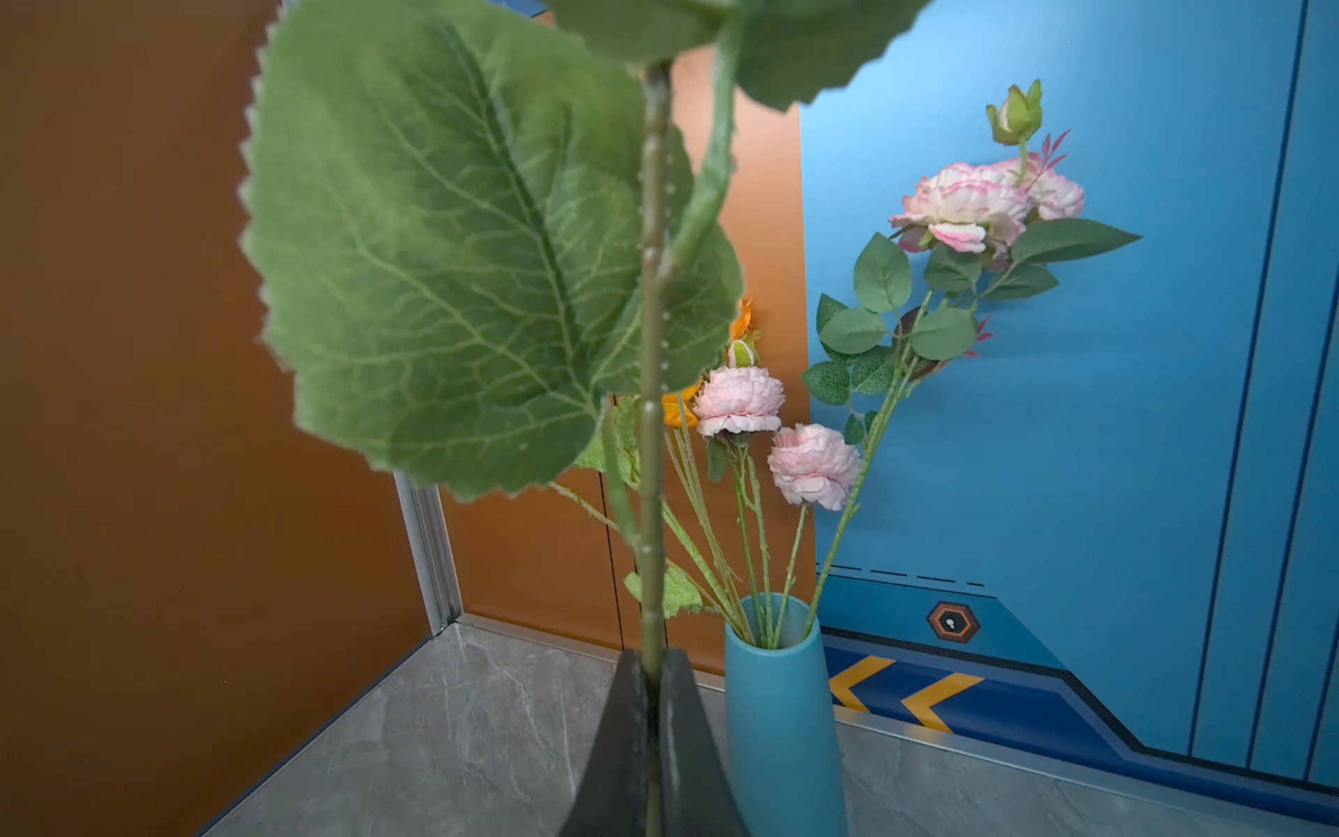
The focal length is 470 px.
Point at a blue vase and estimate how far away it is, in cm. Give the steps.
Pixel: (778, 699)
Edges: (727, 725), (833, 715)
Apparent span = √((833 − 727)² + (725 − 715)²) = 106 px
Real span ≈ 8.0 cm
Distance = focal length × real span / apparent span = 470 × 8.0 / 106 = 35.5 cm
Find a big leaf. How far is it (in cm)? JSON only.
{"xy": [443, 149], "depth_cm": 5.6}
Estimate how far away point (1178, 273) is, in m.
0.36
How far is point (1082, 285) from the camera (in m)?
0.39
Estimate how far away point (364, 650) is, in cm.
70.9
